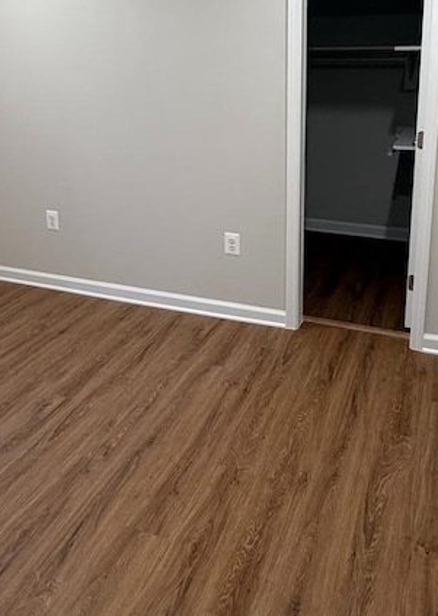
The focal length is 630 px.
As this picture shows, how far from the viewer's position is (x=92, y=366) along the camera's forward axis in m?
3.24

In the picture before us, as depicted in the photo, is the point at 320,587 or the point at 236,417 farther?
the point at 236,417

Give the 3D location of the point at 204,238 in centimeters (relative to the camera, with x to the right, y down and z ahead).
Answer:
(-9, -42, 366)

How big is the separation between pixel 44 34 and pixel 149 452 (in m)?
2.54

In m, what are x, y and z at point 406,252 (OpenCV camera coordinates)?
(1.42, -0.45, 4.91)

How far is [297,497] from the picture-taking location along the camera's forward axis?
236 centimetres

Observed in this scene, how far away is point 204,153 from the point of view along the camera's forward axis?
11.4 feet

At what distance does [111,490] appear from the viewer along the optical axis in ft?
7.79

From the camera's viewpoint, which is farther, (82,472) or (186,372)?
(186,372)

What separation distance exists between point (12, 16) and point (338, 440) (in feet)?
9.96

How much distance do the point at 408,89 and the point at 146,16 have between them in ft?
7.99

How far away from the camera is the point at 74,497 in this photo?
2333 millimetres

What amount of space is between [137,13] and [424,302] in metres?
2.19

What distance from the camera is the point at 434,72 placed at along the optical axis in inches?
114

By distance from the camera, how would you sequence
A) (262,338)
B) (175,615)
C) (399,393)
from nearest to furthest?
(175,615)
(399,393)
(262,338)

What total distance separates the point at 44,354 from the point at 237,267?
120 centimetres

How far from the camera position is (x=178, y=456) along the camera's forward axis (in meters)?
2.56

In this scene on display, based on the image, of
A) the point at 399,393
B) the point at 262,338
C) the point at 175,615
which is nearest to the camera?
the point at 175,615

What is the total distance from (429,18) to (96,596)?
2.72m

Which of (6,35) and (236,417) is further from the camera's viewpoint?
(6,35)

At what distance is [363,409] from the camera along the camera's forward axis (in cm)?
288

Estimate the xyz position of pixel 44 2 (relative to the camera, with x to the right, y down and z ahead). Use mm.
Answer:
(-1042, -1823, 3476)

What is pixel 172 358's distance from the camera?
3310 mm
